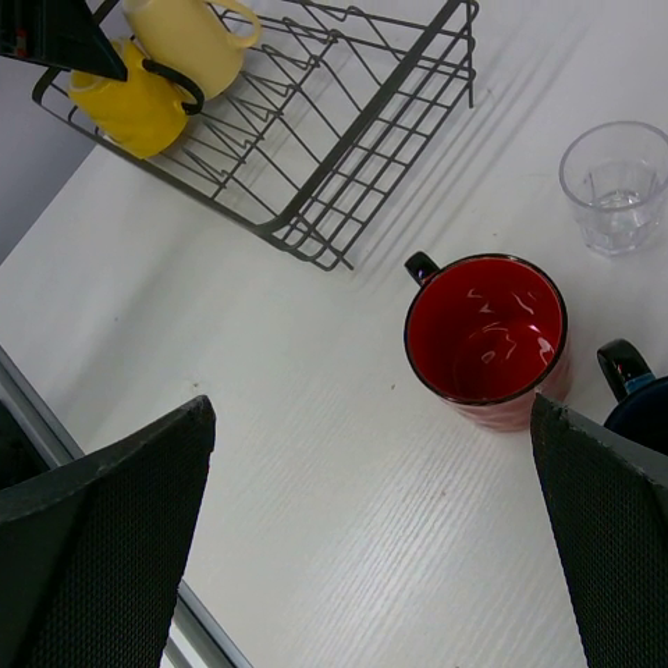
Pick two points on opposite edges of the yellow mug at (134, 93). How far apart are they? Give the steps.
True size ≈ 8.8 cm
Endpoints: (101, 127), (163, 65)
Apparent size = √((163 − 101)² + (127 − 65)²) = 88 px
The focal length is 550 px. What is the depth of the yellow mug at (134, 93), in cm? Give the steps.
Depth = focal length × true size ÷ apparent size = 550 × 8.8 ÷ 88 = 55.0 cm
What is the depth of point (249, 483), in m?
0.409
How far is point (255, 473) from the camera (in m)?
0.410
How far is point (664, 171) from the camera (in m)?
0.312
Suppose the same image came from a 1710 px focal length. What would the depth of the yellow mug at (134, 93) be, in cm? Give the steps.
Depth = focal length × true size ÷ apparent size = 1710 × 8.8 ÷ 88 = 171.0 cm
